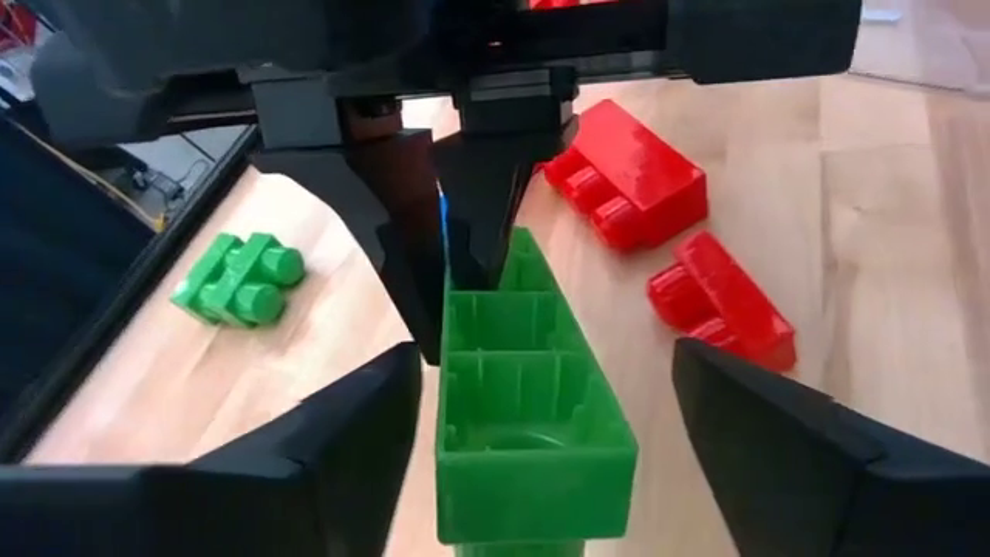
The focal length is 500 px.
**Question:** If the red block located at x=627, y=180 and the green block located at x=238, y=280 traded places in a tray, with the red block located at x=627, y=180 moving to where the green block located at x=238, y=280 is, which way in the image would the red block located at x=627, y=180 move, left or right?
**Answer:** left

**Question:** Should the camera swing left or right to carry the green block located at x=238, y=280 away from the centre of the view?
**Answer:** right

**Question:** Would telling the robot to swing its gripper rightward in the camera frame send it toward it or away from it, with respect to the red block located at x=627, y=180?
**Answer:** toward it

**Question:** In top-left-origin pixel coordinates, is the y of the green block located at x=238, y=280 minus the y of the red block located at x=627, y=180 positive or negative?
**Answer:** positive

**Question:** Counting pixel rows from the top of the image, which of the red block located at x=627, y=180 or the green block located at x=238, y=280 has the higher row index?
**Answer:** the green block

